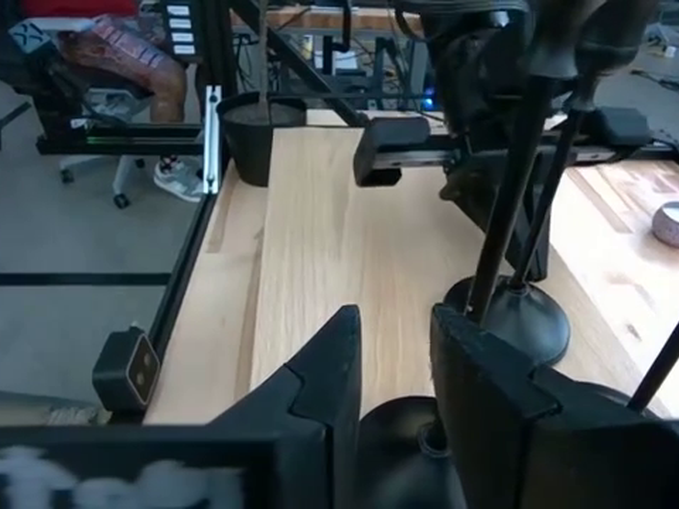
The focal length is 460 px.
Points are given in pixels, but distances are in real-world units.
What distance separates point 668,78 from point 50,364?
455.2 cm

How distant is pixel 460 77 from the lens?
0.899ft

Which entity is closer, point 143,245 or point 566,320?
point 566,320

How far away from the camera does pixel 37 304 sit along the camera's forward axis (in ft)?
5.28

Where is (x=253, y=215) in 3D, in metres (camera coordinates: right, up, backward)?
(-0.105, 0.048, -0.575)

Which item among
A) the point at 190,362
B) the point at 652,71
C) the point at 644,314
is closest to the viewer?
the point at 190,362

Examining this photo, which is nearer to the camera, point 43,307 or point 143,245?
point 43,307

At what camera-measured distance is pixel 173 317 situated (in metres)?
0.44

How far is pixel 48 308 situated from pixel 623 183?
170.7cm

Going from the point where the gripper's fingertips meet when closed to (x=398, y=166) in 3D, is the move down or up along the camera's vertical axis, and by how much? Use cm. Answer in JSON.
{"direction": "up", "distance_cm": 7.0}

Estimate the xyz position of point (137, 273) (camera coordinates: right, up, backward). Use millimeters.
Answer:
(-743, -71, -1739)

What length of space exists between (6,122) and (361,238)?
3155 mm

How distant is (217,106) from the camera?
2.042 ft

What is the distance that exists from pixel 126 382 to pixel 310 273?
0.17 meters

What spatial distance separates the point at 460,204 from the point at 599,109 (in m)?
0.11

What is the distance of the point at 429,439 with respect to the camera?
190 millimetres

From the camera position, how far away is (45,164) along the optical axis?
237.2cm

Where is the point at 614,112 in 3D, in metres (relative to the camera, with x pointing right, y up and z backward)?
(0.177, 0.091, -0.285)

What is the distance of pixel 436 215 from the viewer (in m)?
0.33

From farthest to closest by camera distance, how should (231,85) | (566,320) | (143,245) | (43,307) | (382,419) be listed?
(143,245) > (43,307) > (231,85) > (566,320) > (382,419)

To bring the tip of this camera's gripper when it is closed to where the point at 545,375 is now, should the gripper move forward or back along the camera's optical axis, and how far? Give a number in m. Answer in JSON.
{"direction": "back", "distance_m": 0.038}

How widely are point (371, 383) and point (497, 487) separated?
154 millimetres

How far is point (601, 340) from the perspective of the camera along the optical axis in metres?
0.24

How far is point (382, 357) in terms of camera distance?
9.16 inches

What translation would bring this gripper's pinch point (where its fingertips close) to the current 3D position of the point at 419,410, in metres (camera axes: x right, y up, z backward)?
(0.020, -0.051, -0.095)

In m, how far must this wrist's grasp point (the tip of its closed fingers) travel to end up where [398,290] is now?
0.16

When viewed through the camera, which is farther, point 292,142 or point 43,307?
point 43,307
